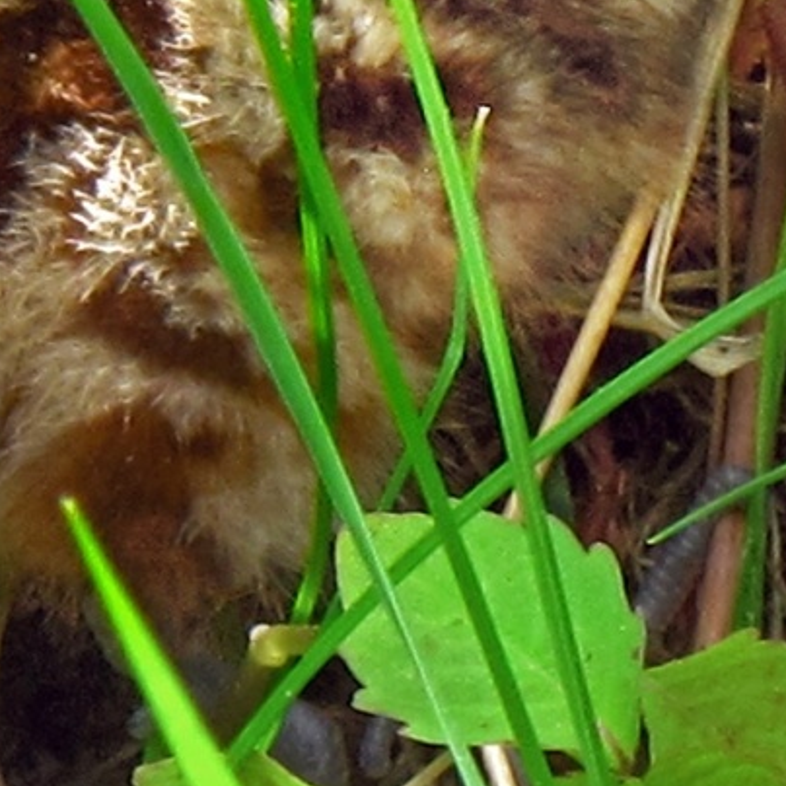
- Checking: how far is the bird at <41, 185> from my camera right now?
- 0.263 m
- What distance is the spot at <45, 232> from the camera at?
- 0.262 m
- Guess how far the broad green leaf at <514, 627> is from the lens.
- 0.239 m
- How far off is the spot at <47, 403> from whoever took this picture?
- 0.267 m
